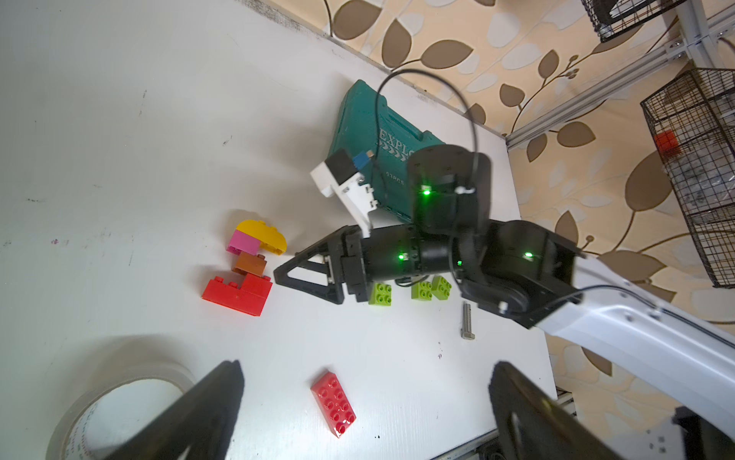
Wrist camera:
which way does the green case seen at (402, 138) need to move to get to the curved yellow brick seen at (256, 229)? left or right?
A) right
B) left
B
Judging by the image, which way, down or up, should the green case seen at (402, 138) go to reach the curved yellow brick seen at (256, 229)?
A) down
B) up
A
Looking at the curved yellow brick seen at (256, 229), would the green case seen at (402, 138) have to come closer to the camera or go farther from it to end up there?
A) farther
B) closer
B
